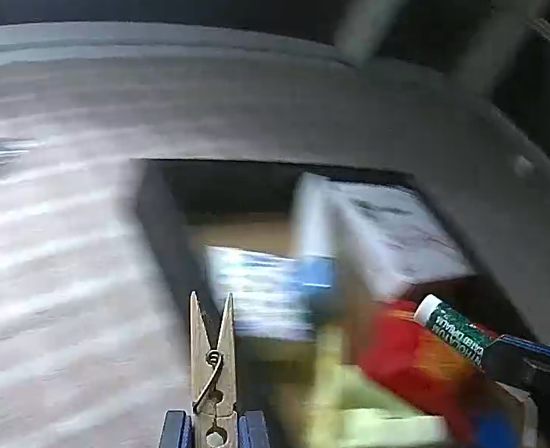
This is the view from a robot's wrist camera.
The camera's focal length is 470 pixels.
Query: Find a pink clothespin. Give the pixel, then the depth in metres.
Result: Not in frame.
Query: What's the camera's distance to the wooden clothespin?
Result: Around 0.118 m.
